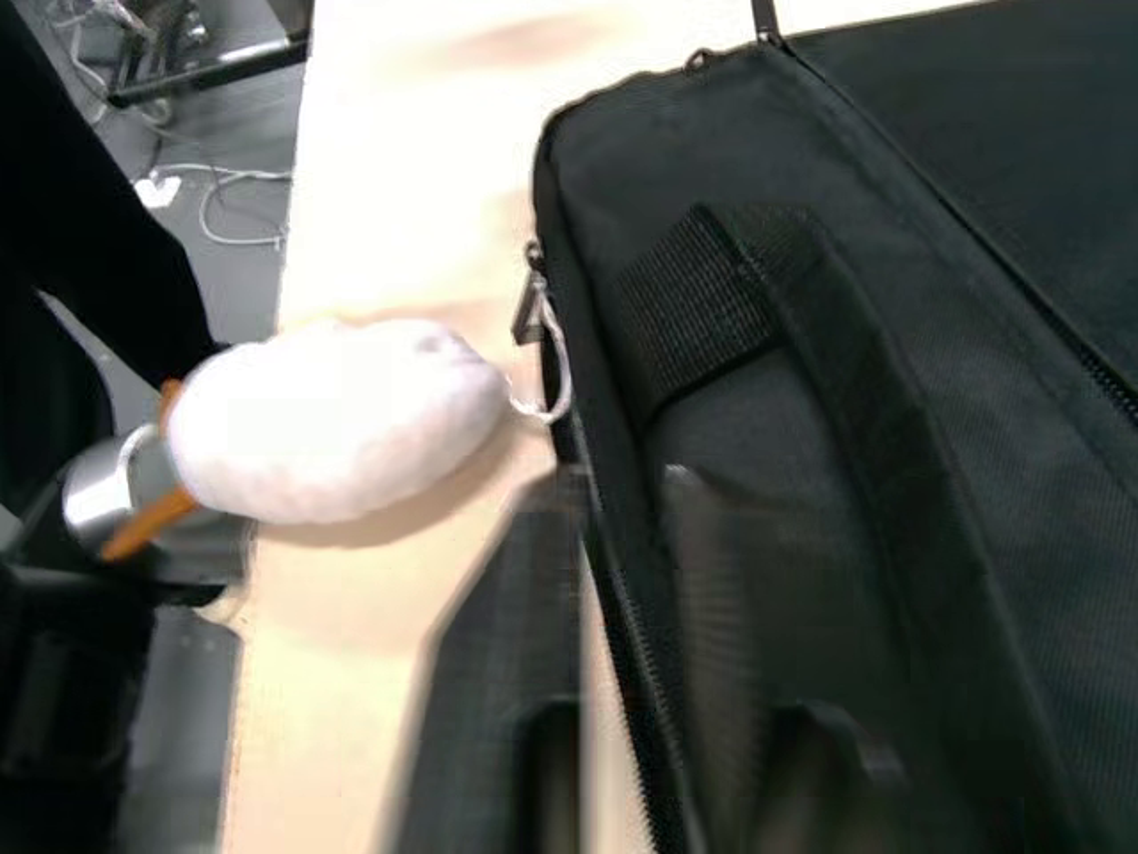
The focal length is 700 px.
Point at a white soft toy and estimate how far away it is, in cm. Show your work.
Pixel: (326, 422)
Edges: (170, 448), (507, 390)
Size in the image = √((507 − 170)² + (448 − 390)²) = 342 px
Actual size ≈ 10.1 cm
Distance from the camera = focal length × actual size ÷ size in the image = 700 × 10.1 ÷ 342 = 20.7 cm
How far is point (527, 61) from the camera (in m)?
0.29
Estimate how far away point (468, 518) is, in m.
0.20
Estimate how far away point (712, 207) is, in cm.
16.0
